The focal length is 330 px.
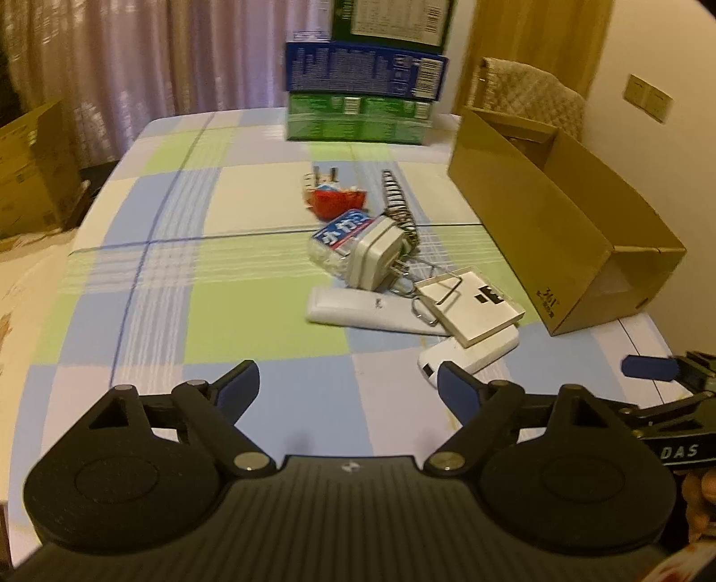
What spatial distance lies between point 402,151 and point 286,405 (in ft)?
1.611

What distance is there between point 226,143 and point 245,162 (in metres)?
0.089

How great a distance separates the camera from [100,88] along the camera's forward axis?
101.8 cm

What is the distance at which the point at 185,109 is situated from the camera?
121.7 centimetres

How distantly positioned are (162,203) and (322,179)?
232 mm

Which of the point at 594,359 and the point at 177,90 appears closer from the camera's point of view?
the point at 594,359

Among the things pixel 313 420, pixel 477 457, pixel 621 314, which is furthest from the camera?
pixel 621 314

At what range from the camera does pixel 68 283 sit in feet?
0.985

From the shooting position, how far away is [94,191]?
44.57 inches

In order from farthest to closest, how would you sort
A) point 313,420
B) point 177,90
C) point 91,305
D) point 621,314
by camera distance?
point 177,90
point 621,314
point 91,305
point 313,420

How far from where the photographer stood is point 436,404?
265 mm

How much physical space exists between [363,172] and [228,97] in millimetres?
1184

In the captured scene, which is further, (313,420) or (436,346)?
(436,346)

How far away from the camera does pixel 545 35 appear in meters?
0.606

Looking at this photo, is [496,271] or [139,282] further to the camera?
[496,271]

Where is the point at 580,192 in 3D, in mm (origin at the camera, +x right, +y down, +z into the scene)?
(398, -160, 465)

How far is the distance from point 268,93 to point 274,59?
171 mm

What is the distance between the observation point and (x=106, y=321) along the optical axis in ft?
0.911

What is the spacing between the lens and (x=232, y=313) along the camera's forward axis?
0.309m

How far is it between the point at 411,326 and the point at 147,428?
268 mm

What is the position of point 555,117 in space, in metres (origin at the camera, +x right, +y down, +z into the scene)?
(0.596, -0.486, 0.749)

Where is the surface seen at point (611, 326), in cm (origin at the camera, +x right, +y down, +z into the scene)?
(34.8, 5.5, 34.3)

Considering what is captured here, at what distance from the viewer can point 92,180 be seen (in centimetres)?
119.9
